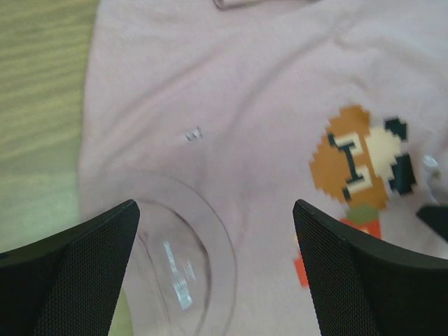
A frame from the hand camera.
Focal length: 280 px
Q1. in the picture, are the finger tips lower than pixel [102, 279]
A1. no

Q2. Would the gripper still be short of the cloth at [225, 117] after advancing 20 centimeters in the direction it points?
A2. no

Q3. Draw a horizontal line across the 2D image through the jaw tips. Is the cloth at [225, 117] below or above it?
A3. above

